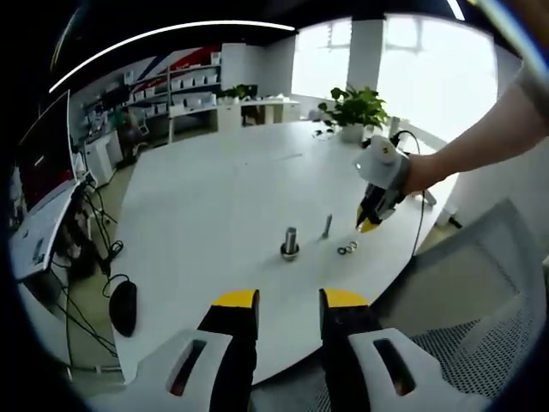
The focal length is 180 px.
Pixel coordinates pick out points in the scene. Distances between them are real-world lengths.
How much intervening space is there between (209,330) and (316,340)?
0.723ft

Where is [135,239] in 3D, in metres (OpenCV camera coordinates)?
(-0.374, 0.075, 0.329)

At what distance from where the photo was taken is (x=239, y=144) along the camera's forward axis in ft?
2.76

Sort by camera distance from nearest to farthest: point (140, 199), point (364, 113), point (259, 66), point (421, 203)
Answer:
1. point (140, 199)
2. point (421, 203)
3. point (364, 113)
4. point (259, 66)

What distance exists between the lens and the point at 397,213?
1.537 feet

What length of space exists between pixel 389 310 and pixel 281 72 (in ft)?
16.81

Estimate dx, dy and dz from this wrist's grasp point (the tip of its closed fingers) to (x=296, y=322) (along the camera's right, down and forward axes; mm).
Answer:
(17, 122, 115)

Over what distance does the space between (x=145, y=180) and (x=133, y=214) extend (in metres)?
0.22

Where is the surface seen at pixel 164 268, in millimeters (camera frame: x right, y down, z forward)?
(-245, 117, 288)

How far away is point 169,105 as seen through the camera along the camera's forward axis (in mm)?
3690

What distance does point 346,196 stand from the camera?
0.52 m

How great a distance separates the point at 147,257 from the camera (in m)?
0.30

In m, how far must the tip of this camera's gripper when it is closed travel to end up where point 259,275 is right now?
0.20

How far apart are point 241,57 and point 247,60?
0.737 feet

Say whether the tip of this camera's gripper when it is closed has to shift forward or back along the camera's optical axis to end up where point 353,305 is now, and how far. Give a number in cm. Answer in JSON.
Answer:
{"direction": "back", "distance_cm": 4.1}

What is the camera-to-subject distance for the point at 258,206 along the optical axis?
1.500ft

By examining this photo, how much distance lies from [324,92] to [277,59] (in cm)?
201.5

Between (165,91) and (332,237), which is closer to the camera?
(332,237)

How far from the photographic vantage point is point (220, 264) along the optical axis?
314mm

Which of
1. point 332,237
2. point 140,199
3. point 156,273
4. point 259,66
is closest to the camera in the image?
point 156,273

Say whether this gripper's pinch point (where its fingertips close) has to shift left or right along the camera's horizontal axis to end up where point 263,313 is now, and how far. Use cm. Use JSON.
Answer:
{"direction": "left", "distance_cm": 3.4}

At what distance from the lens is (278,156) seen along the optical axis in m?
0.73

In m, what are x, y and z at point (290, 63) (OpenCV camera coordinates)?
(0.077, -3.594, 3.402)

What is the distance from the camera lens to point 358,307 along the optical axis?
80 mm

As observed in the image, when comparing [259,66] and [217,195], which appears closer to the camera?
[217,195]

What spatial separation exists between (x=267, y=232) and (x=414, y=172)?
31.2 centimetres

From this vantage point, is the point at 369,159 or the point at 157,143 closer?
the point at 369,159
